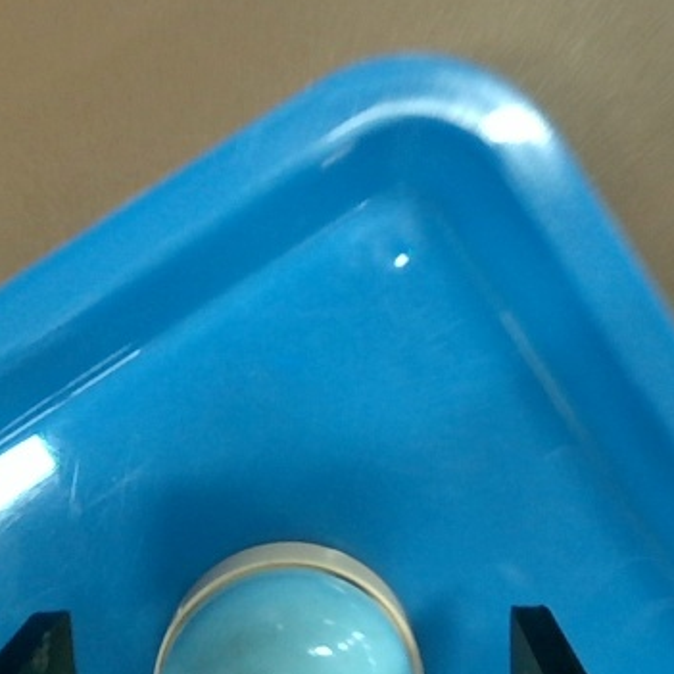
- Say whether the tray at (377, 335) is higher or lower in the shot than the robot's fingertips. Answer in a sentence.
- The tray at (377, 335) is higher in the shot.
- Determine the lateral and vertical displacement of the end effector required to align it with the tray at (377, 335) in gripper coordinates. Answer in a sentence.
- Shift 2.0 cm to the right and 6.1 cm up.
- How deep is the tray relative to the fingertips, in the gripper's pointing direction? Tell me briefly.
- The tray: 2.9 cm.
